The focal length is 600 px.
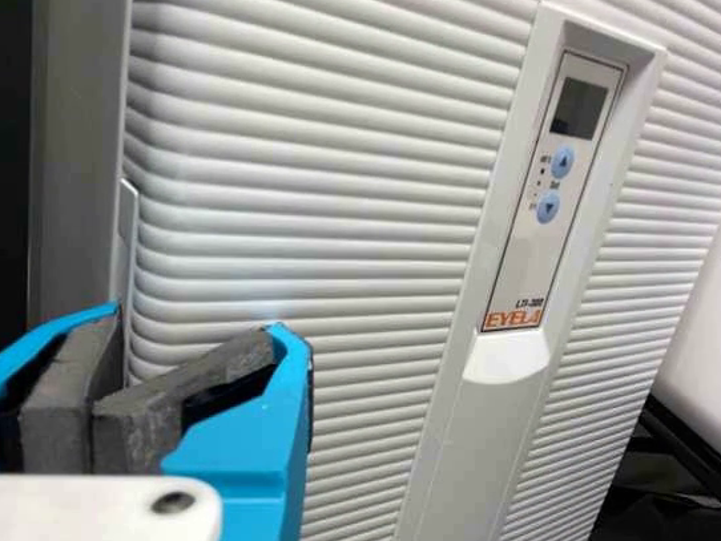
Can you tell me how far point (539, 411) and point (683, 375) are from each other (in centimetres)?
14.8

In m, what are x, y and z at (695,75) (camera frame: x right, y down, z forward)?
(0.148, -0.087, 0.271)

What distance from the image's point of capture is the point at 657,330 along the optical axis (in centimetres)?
34.2

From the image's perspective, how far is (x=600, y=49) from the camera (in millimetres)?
233

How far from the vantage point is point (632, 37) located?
0.780 feet

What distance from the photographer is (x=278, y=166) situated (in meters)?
0.178

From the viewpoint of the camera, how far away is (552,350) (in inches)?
11.32

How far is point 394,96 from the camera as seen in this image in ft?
0.623

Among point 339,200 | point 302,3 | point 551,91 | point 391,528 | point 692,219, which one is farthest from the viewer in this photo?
point 692,219

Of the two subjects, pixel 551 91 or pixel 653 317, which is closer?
pixel 551 91

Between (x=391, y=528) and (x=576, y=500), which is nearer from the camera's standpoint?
(x=391, y=528)

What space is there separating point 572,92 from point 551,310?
9.7 centimetres

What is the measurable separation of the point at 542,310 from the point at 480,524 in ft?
0.395

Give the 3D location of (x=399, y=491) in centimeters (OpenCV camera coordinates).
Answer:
(1.7, 9.8, 26.3)

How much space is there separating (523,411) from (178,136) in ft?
0.689

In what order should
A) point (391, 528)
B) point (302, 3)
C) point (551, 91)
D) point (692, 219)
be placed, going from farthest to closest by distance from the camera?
point (692, 219) > point (391, 528) > point (551, 91) > point (302, 3)

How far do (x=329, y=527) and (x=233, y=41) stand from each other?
0.189m

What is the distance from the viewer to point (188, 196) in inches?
6.64

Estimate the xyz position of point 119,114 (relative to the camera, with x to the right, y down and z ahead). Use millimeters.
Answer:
(-71, -45, 176)

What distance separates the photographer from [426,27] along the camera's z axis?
187mm

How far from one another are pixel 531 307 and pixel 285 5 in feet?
0.557

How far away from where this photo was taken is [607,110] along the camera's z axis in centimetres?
24.9
